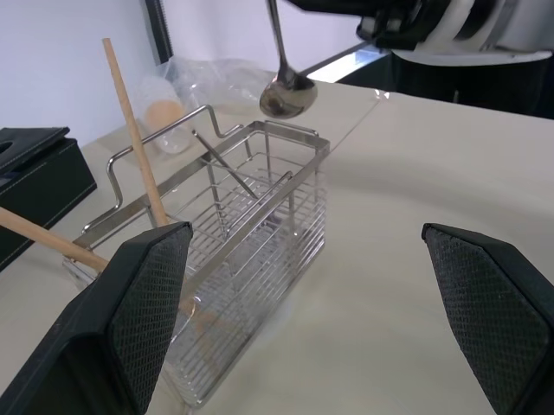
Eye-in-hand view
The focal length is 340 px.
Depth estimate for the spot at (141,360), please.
Approx. 66 mm.
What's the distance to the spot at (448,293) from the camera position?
Approx. 90 mm.
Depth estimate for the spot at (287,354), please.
Approx. 284 mm.
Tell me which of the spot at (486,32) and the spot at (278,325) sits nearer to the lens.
The spot at (486,32).
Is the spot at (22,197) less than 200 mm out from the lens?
No.
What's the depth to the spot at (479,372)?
Approx. 75 mm.
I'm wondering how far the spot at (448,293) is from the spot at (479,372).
Approx. 20 mm.
